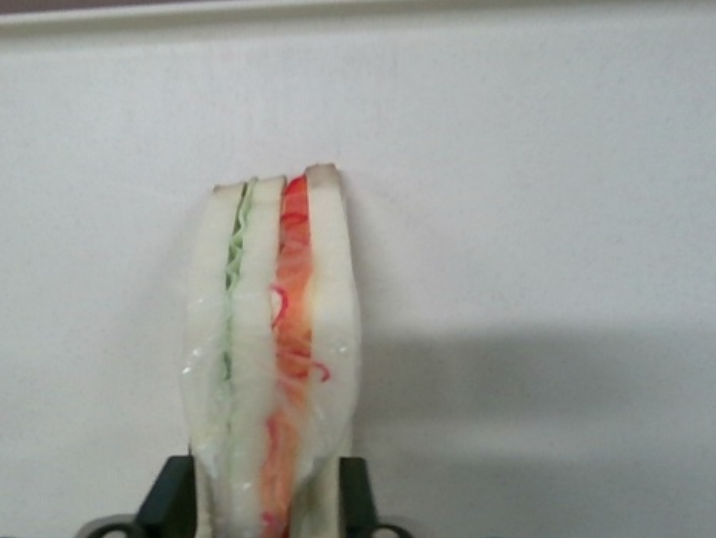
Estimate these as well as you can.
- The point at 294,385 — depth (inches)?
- 5.9 inches
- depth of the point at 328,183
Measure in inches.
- 7.7 inches
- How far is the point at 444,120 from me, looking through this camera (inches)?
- 8.7 inches
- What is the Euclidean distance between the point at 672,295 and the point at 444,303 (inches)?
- 3.2 inches
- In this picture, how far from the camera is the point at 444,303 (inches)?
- 8.8 inches
